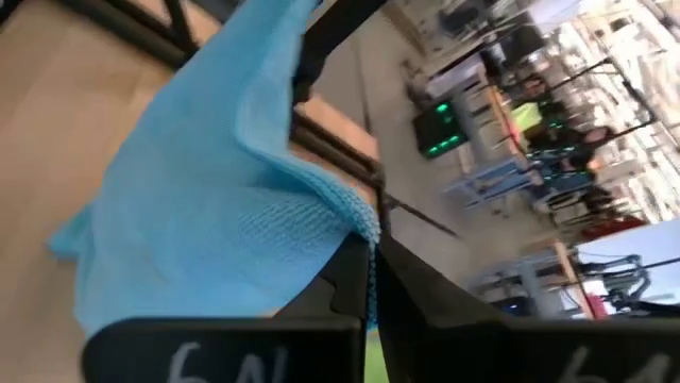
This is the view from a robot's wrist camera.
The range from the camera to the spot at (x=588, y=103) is 12 feet.
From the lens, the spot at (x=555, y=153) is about 12 feet away.
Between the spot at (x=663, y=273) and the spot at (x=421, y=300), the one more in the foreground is the spot at (x=421, y=300).
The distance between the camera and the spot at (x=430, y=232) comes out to 10 feet.
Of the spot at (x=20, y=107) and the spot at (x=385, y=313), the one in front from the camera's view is the spot at (x=385, y=313).
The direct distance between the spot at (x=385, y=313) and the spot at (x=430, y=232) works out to 10 feet.
